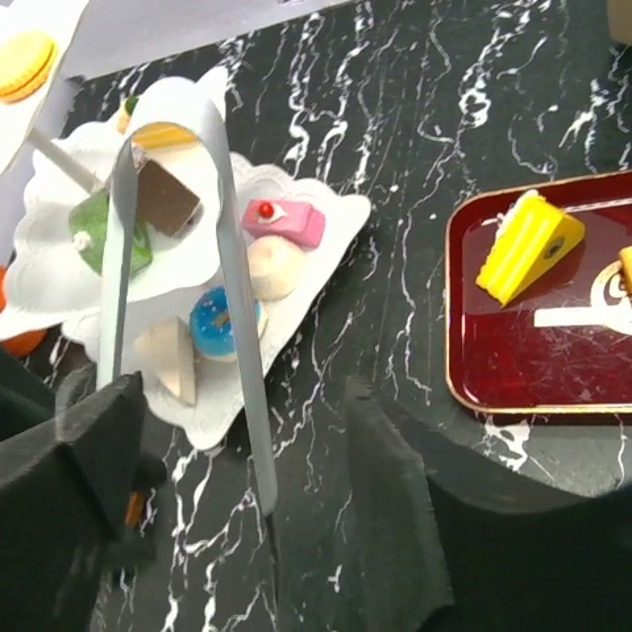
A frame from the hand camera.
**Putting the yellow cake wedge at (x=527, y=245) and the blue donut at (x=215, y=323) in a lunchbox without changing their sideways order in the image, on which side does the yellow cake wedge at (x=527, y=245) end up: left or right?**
Right

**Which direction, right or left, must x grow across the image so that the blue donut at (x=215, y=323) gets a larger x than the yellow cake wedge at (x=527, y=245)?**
Left

